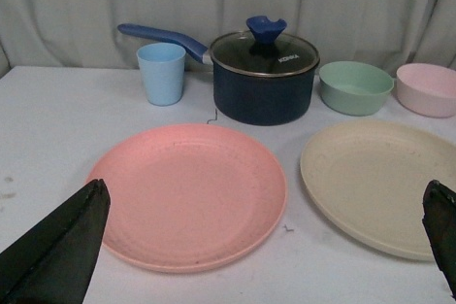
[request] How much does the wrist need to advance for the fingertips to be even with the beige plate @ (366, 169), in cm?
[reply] 31 cm.
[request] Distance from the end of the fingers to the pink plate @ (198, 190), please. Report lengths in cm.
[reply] 37 cm.
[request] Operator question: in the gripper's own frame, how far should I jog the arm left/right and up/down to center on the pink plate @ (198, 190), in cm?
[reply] Left 4 cm / down 25 cm.
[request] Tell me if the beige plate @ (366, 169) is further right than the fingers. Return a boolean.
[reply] True
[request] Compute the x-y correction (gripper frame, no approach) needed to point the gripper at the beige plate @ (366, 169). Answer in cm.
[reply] Right 17 cm / down 25 cm.
